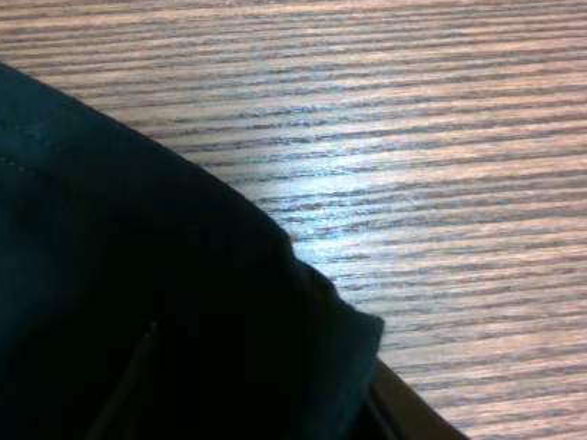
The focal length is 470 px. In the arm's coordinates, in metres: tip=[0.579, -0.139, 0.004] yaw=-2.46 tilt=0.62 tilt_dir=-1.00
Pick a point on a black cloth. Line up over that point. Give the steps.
Black cloth: pixel (10, 238)
Where the gripper would land: (241, 345)
Offset right in the image ≈ -0.049 m
Offset up in the image ≈ 0.022 m
Image right, in the arm's axes = (cos(yaw), sin(yaw)) = (cos(-2.46), sin(-2.46)) = (-0.777, -0.630)
Image up, in the arm's axes = (-sin(yaw), cos(yaw)) = (0.630, -0.777)
Move = offset right · image right + offset up · image up = -0.049 · (-0.777, -0.630) + 0.022 · (0.630, -0.777) = (0.052, 0.014) m
Goal = tip + move = (0.579, -0.139) + (0.052, 0.014) = (0.631, -0.125) m
Length of the move = √(0.052² + 0.014²) = 0.054 m
Lined up before the move (within 0.02 m)? 0.054 ≥ 0.02, so no
